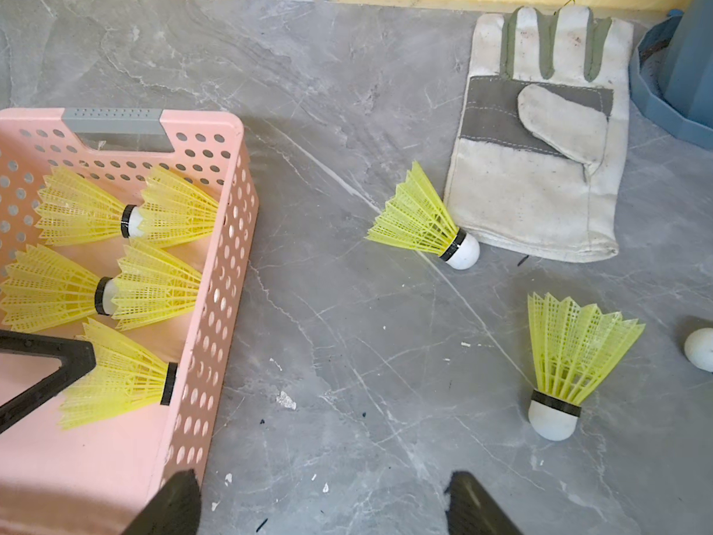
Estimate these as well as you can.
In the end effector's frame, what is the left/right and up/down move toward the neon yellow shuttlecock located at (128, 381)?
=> 124 millimeters left, then 90 millimeters down
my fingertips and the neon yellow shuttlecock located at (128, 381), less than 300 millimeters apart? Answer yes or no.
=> Yes
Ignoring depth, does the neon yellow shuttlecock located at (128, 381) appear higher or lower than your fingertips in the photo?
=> Higher
